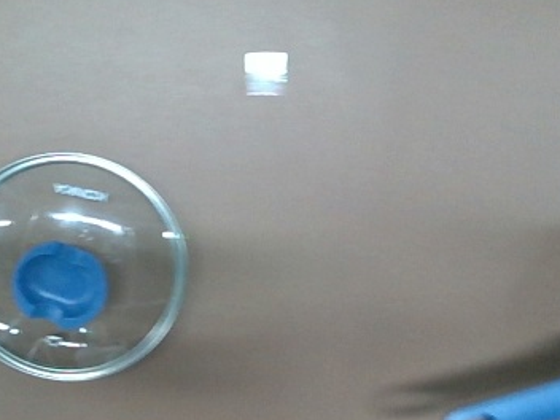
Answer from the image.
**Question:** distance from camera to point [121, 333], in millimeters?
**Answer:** approx. 455 millimeters

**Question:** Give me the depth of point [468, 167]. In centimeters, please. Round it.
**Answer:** approx. 50 centimeters

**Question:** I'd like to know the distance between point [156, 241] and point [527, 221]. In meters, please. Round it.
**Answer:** approx. 0.30 meters

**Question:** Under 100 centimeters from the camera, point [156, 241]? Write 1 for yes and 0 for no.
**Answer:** 1

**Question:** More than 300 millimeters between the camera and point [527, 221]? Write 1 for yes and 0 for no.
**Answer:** 1

